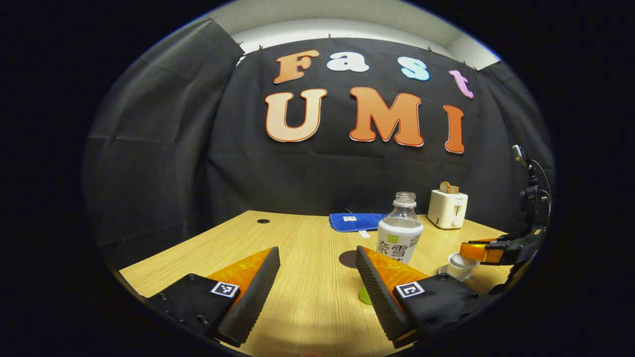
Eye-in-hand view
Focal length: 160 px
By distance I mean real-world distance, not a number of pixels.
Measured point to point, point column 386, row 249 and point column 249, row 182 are 26.3 inches apart.
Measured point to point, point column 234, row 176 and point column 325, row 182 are 17.2 inches apart.
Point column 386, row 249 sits 6.6 inches from the camera.
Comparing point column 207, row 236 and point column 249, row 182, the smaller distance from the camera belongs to point column 207, row 236.
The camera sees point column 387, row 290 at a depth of 2.7 inches.
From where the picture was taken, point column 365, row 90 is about 23.6 inches away.
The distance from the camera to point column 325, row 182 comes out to 26.7 inches.
